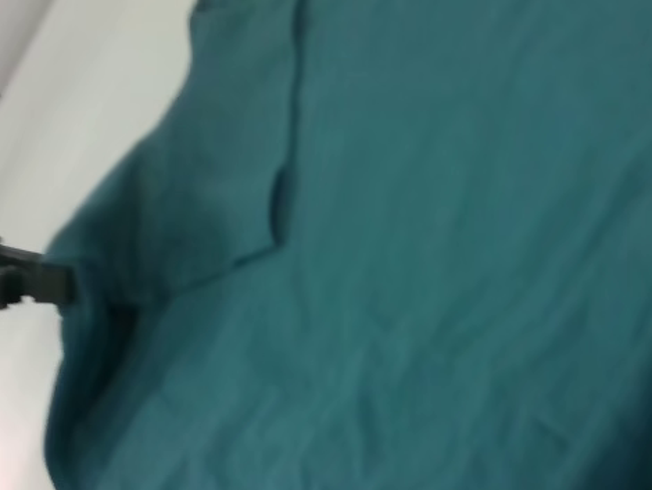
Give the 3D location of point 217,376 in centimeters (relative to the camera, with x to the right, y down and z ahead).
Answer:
(-5.2, 6.3, 40.3)

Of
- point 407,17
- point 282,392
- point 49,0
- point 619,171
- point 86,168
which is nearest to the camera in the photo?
point 619,171

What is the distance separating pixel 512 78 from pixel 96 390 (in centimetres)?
28.2

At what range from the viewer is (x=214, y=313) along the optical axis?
42.8cm

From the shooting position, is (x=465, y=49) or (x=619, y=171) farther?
(x=465, y=49)

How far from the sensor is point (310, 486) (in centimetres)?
32.7

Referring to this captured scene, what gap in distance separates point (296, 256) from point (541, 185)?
132 mm

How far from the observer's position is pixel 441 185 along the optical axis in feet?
1.150

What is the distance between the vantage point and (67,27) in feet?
2.621

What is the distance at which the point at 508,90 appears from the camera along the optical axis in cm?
34.6

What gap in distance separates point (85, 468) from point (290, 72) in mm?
240

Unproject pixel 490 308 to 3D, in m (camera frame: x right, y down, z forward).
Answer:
(0.060, 0.023, 0.304)

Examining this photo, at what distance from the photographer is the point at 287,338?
37.8 centimetres

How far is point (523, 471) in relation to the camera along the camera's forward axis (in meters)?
0.265

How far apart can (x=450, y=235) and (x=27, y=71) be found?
62.0cm

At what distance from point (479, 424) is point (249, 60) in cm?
29.8

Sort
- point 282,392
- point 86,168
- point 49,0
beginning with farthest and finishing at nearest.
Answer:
point 49,0 → point 86,168 → point 282,392

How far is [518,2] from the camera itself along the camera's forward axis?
1.198 ft

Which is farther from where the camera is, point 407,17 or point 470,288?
point 407,17

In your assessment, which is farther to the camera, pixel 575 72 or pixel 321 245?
pixel 321 245

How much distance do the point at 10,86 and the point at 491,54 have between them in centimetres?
61.7

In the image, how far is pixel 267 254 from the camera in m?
0.417

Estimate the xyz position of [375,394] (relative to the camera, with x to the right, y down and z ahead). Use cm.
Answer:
(1.9, 5.8, 32.5)
